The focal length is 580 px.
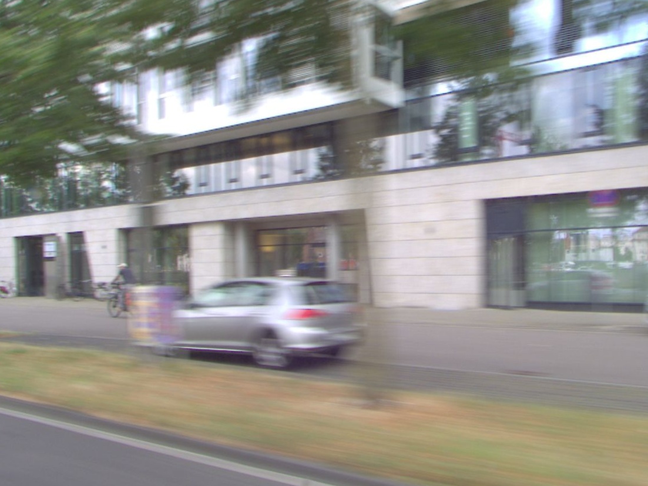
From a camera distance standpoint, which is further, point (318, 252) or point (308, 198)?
point (318, 252)

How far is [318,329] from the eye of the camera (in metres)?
9.06

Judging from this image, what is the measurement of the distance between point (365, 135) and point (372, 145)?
129 mm

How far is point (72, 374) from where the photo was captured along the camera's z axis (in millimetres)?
8613

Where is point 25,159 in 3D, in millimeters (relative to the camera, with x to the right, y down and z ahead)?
(-6339, -1688, 13347)

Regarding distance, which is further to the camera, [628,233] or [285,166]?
[285,166]

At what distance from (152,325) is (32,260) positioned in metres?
33.5

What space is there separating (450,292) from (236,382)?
1304 cm

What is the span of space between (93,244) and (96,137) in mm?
23834

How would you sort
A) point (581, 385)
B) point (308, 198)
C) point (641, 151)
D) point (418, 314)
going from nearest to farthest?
1. point (581, 385)
2. point (641, 151)
3. point (418, 314)
4. point (308, 198)

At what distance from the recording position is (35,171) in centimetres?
1351

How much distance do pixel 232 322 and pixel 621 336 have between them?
27.0ft

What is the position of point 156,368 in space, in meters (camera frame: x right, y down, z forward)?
(-2.45, 1.79, 8.81)

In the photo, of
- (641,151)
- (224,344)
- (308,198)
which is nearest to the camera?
(224,344)

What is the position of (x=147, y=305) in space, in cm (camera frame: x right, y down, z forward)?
(-263, 92, 903)

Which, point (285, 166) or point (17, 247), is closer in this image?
point (285, 166)

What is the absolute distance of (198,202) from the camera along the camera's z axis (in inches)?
1100

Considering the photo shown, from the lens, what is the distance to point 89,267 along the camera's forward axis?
35690mm

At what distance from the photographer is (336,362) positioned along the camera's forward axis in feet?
32.4

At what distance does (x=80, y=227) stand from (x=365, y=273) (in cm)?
3170

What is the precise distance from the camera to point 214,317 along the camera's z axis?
32.9 ft

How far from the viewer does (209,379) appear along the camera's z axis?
25.9 feet

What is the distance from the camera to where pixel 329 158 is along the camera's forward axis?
23.3 meters
